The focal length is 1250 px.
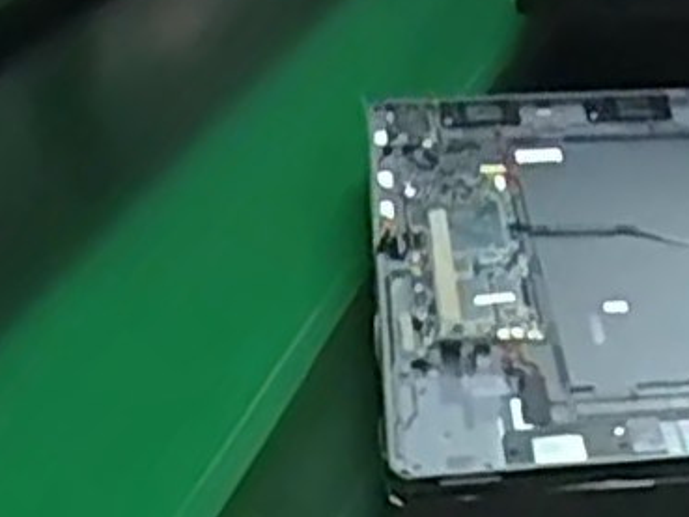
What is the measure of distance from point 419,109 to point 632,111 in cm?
10.0

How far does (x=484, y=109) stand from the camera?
587mm

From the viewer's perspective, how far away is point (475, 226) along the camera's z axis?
0.501 meters

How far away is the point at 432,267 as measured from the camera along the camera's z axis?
1.583 feet

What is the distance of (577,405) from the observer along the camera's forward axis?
0.412 meters

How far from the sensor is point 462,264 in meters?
0.485

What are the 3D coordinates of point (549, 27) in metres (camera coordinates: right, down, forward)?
(0.103, -0.117, 0.623)

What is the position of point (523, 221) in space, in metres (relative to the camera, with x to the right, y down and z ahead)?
(0.073, -0.015, 0.507)

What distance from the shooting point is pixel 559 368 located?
42.8 centimetres

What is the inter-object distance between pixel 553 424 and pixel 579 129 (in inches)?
8.06

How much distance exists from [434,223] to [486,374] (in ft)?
0.320

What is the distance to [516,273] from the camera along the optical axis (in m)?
0.476

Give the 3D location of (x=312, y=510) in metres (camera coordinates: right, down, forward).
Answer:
(-0.010, 0.083, 0.417)

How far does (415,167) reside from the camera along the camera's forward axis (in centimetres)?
54.9

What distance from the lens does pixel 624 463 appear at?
38.1 centimetres
